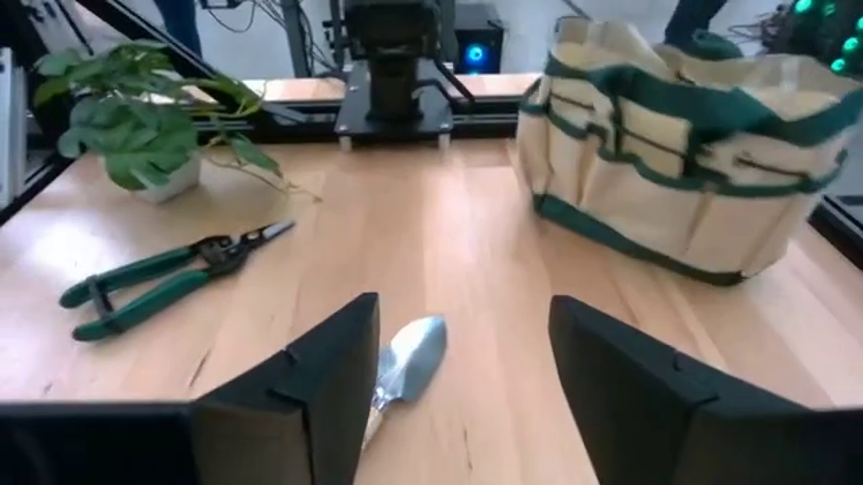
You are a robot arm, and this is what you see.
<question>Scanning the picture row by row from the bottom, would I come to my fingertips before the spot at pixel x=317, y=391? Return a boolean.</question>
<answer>False.</answer>
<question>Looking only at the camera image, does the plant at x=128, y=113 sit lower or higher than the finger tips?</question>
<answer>The plant at x=128, y=113 is higher in the camera image.</answer>
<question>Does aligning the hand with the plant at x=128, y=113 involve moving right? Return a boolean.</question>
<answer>false</answer>
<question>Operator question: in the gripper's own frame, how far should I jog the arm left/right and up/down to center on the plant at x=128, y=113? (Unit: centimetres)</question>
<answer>Shift 23.5cm to the left and 3.1cm up.</answer>
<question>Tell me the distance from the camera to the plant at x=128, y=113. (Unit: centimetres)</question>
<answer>32.1cm from the camera.</answer>
